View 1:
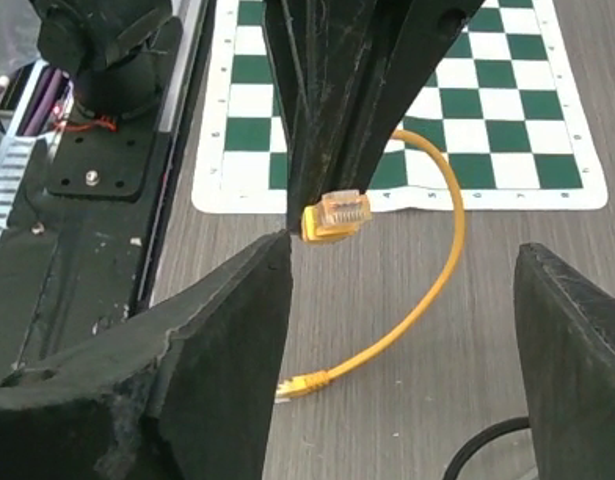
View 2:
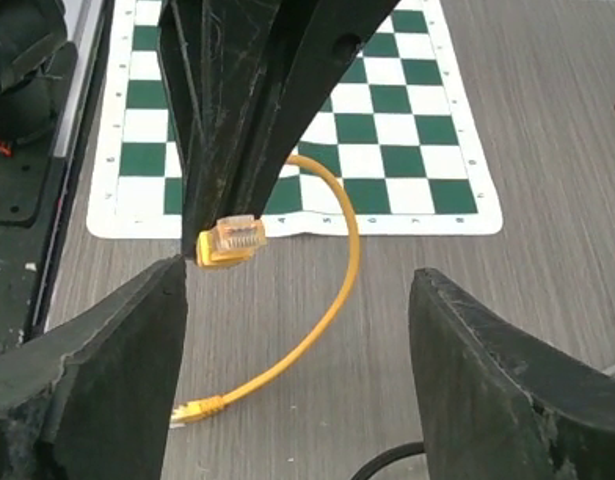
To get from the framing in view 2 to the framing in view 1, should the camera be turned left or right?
Left

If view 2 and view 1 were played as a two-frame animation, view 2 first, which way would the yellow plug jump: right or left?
Right

